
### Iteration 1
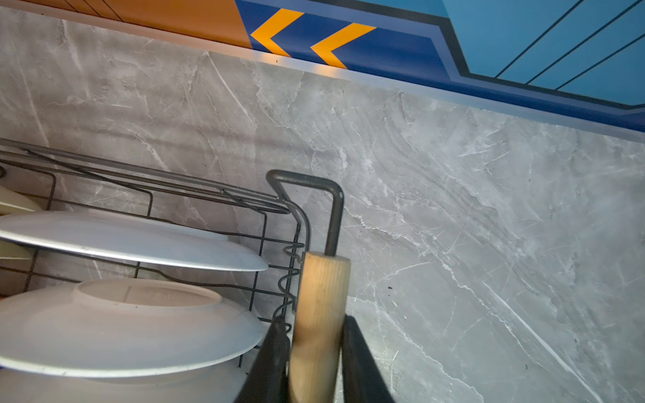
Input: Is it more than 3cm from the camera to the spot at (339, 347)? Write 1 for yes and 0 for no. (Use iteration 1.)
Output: 1

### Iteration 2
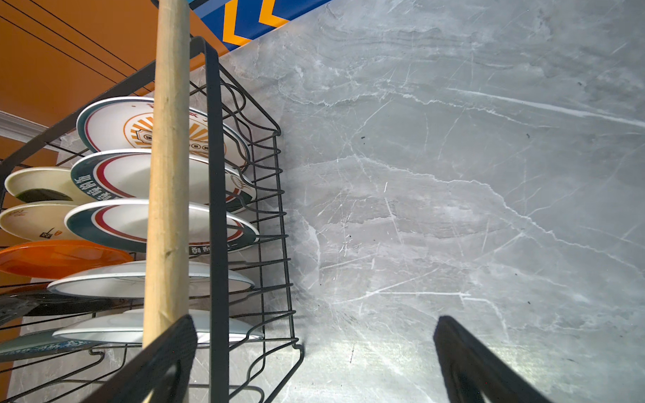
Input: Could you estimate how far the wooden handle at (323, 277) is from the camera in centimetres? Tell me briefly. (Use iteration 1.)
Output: It's about 8.3cm away.
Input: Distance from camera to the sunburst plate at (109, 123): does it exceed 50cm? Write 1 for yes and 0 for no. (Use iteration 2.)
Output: 0

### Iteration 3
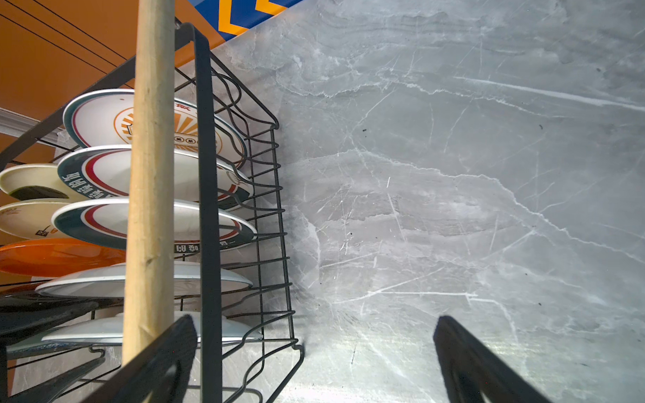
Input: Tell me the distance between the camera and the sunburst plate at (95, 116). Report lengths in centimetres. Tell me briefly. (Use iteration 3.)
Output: About 22.9cm from the camera.
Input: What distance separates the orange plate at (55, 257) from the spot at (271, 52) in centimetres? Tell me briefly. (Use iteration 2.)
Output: Approximately 42.2cm.
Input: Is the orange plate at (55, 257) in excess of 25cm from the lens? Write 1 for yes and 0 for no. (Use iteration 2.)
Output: 1
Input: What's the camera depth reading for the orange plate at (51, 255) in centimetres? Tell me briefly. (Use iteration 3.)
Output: Roughly 32.0cm.
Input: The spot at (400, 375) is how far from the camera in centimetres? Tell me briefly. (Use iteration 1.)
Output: About 27.0cm from the camera.
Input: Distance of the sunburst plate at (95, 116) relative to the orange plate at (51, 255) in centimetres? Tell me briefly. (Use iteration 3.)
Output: roughly 22.7cm
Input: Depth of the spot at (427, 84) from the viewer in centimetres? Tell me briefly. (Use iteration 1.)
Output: 32.6cm from the camera.
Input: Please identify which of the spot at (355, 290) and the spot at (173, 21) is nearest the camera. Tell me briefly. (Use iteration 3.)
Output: The spot at (173, 21) is closest.
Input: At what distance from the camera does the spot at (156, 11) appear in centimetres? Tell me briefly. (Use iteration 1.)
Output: Around 30.8cm.
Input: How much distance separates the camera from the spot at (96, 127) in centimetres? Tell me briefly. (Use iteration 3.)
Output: Estimated at 24.2cm.
